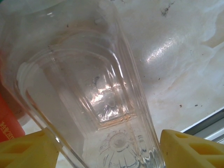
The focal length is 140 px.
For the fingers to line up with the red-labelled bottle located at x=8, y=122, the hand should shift 70 millimeters left.
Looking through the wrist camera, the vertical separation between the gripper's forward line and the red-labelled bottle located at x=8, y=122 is 8 millimeters up.
